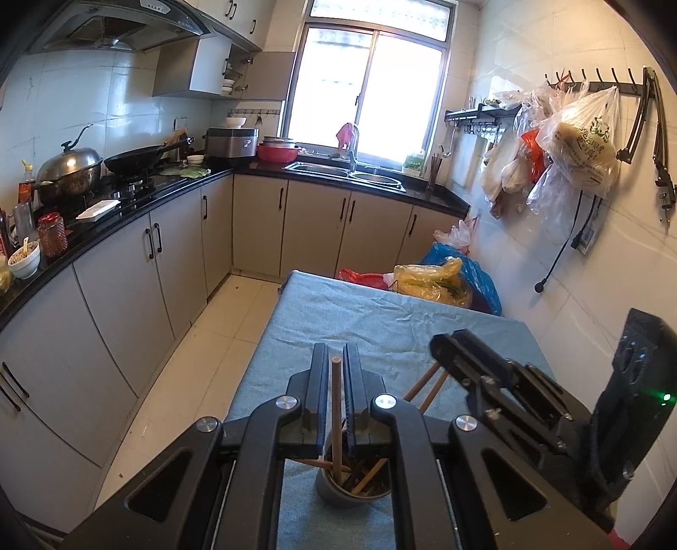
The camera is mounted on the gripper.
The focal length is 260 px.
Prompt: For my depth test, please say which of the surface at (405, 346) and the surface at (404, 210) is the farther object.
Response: It would be the surface at (404, 210).

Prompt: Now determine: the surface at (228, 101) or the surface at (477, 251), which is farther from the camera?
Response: The surface at (228, 101) is more distant.

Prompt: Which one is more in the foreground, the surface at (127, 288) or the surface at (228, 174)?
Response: The surface at (127, 288) is nearer.

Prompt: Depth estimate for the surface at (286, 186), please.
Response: It's 1.42 meters away.

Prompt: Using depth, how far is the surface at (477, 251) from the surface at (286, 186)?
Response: Estimated: 1.13 meters.

